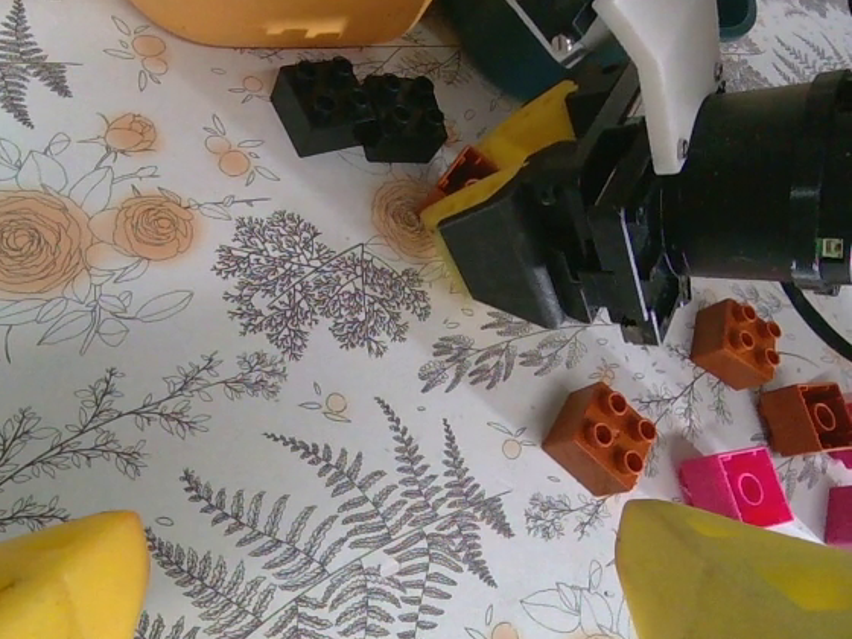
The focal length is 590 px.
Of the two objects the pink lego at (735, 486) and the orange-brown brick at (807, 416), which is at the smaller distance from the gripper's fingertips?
the pink lego
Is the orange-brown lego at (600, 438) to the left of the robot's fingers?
nope
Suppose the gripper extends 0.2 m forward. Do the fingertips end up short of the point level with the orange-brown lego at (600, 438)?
nope
